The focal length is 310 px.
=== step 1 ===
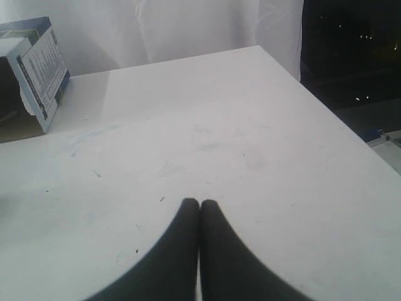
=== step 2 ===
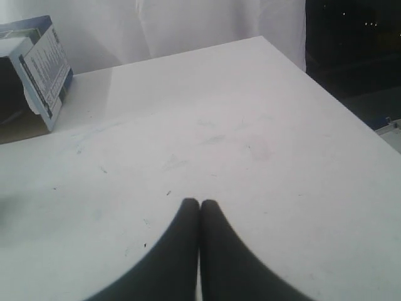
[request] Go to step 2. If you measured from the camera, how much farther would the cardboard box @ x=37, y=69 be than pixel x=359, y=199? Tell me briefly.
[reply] About 8.2 in.
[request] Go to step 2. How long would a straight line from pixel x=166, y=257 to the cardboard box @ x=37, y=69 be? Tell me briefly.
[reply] Looks like 20.7 in.
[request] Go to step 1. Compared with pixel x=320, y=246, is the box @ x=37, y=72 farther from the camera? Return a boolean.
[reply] True
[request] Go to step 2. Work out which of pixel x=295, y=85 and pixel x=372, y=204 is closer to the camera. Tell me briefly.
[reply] Pixel x=372, y=204 is nearer the lens.
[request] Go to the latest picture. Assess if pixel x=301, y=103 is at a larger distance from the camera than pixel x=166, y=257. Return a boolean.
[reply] True
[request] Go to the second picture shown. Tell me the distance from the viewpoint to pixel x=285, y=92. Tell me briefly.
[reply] Estimated at 19.2 in.
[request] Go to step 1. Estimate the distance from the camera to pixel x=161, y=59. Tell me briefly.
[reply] Somewhere near 30.4 in.
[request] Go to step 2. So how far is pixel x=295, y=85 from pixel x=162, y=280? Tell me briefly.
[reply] I get 19.0 in.
